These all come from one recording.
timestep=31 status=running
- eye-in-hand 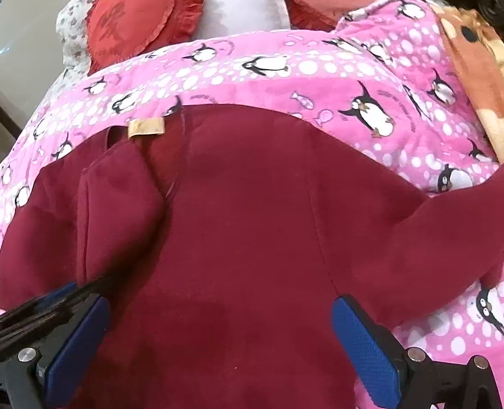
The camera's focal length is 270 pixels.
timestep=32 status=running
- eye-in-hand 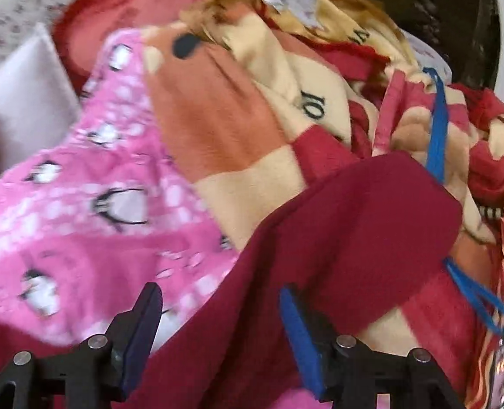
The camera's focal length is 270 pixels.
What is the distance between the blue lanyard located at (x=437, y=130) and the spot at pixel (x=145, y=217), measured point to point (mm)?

254mm

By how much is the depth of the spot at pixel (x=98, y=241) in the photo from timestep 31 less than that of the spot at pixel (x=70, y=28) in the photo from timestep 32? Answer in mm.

276mm

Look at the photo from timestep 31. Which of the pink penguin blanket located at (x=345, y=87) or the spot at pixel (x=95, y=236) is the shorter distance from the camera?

the spot at pixel (x=95, y=236)

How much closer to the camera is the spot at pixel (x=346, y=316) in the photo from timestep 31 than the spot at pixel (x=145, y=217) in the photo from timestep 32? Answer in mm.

120mm

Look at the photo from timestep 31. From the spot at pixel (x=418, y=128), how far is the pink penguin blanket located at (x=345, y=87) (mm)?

80mm

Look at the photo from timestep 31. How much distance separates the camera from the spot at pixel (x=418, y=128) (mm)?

213mm

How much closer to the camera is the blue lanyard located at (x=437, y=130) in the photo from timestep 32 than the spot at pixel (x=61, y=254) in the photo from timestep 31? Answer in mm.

46mm

